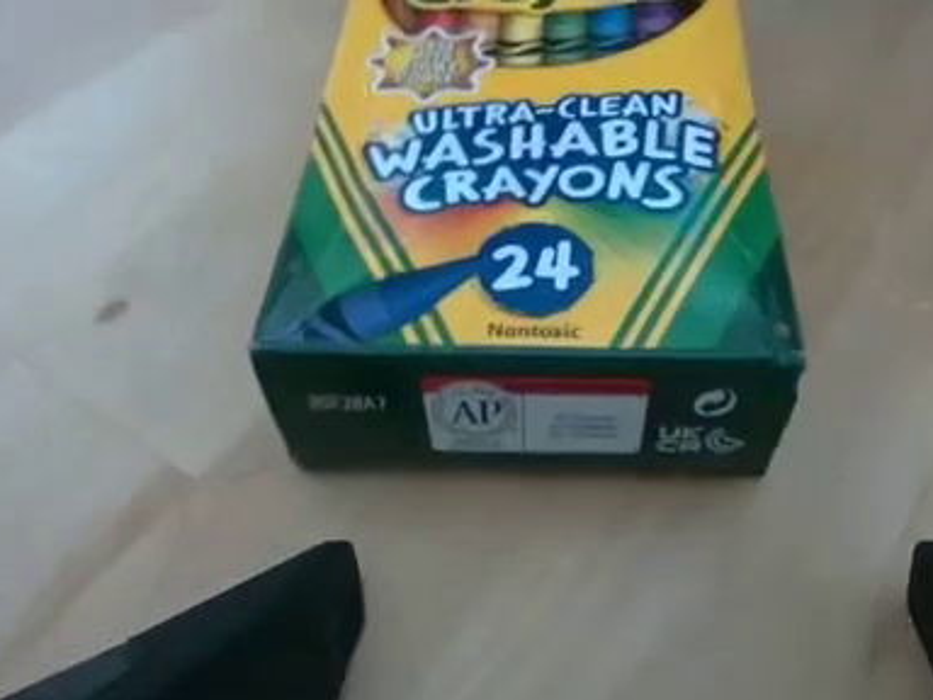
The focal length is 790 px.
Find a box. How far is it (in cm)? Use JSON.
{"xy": [528, 314], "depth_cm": 10.1}
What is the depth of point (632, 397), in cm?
10.4
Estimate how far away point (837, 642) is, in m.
0.11
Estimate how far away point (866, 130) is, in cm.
16.8
